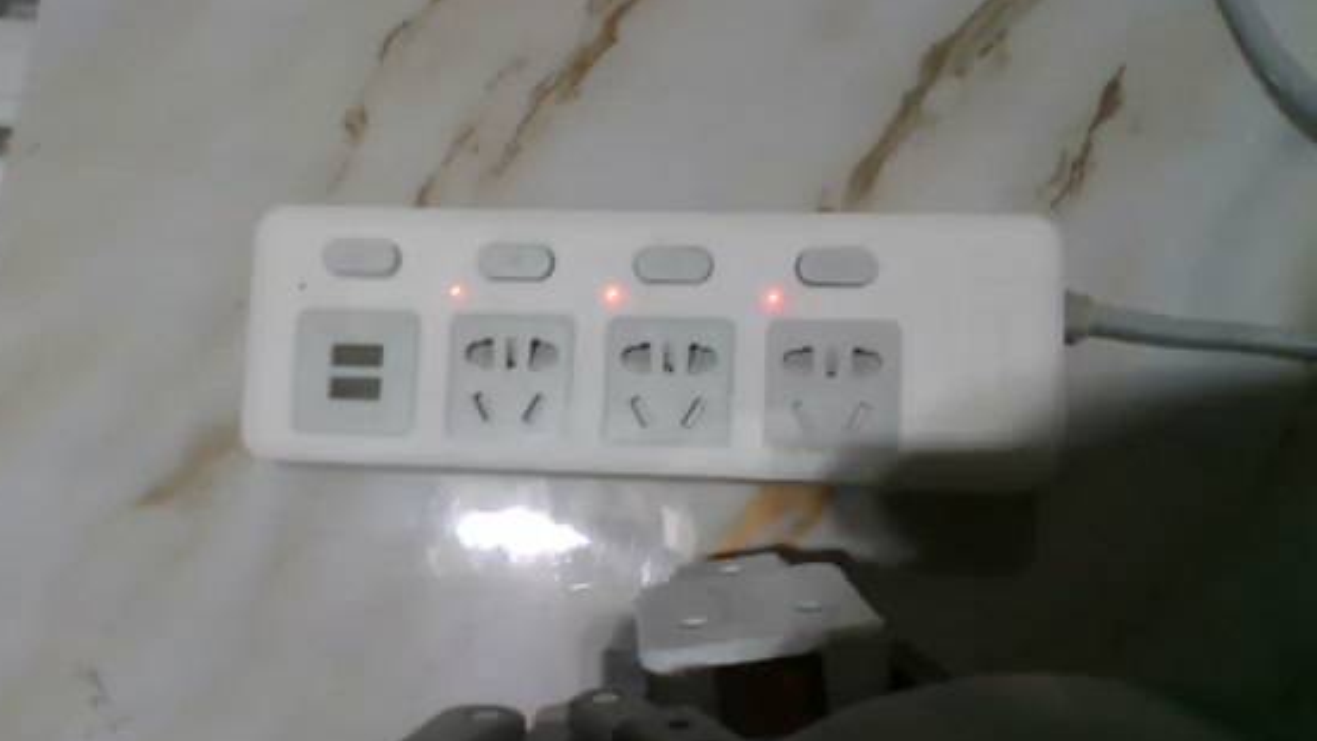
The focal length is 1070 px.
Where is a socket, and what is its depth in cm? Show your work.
Position in the image: (668, 360)
Endpoints: (608, 381), (732, 381)
Size in pixels = 732 − 608 = 124 px
Physical size ≈ 3.2 cm
Distance from the camera = focal length × physical size ÷ size in pixels = 1070 × 3.2 ÷ 124 = 27.6 cm
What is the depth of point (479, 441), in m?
0.284
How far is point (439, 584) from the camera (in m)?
0.314
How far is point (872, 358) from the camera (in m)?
0.276
